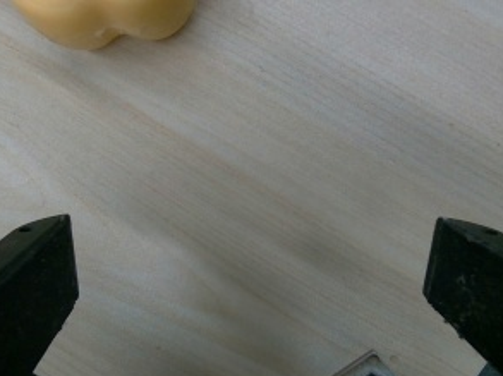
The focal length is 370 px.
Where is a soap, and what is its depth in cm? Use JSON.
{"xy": [79, 23], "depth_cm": 10.2}
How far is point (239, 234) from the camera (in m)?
0.133
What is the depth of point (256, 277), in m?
0.134
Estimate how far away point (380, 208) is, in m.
0.128
